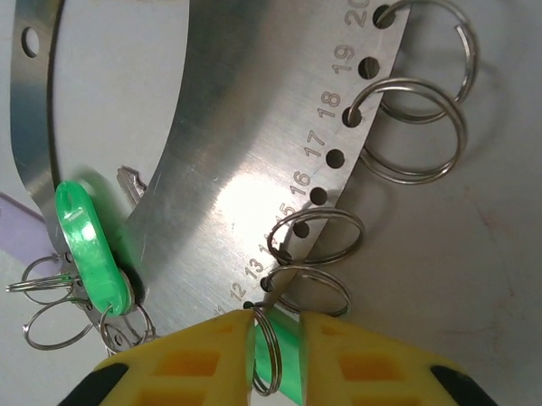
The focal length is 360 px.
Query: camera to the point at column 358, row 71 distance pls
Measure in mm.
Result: The camera is 76 millimeters from the point at column 358, row 71.
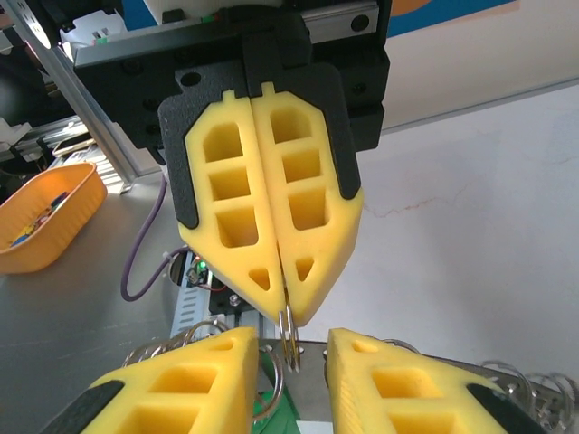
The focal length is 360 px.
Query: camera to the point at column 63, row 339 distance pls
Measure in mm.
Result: The camera is 455 millimeters from the point at column 63, row 339.
